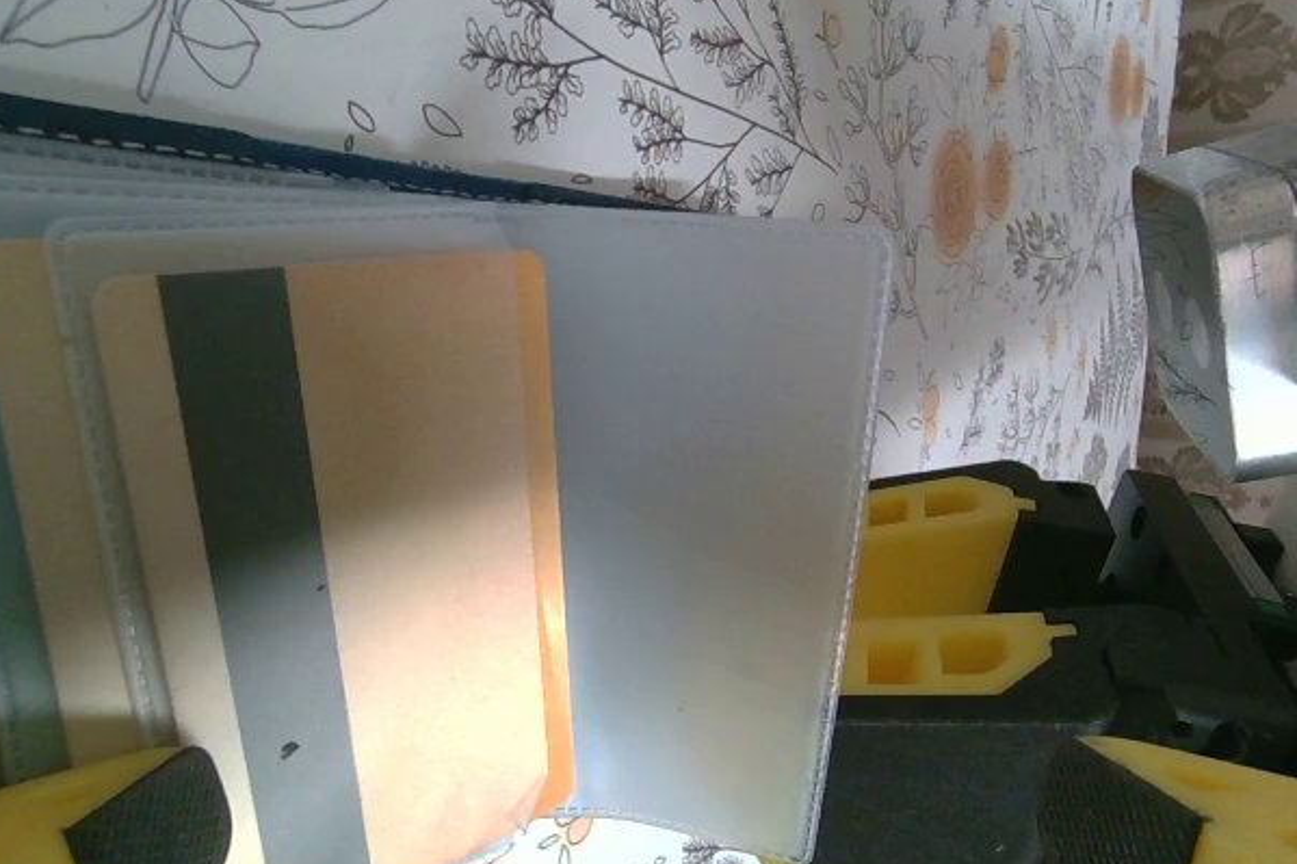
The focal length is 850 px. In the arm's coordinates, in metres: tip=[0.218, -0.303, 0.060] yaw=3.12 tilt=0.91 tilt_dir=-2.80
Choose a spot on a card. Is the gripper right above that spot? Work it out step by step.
Card: pixel (336, 438)
Where the gripper would land: (428, 698)
Gap right in the picture ~ -0.013 m
Gap up in the picture ~ 0.038 m
Picture right, in the arm's axes = (cos(yaw), sin(yaw)) = (cos(3.12), sin(3.12)) = (-1.000, 0.022)
Picture up, in the arm's axes = (-sin(yaw), cos(yaw)) = (-0.022, -1.000)
Move = gap right * picture right + gap up * picture up = -0.013 * (-1.000, 0.022) + 0.038 * (-0.022, -1.000) = (0.012, -0.038) m
Goal = tip + move = (0.218, -0.303) + (0.012, -0.038) = (0.230, -0.341) m
Length of the move = sqrt(0.012**2 + (-0.038)**2) = 0.040 m
Lined up (within 0.02 m)? 0.040 >= 0.02, so no
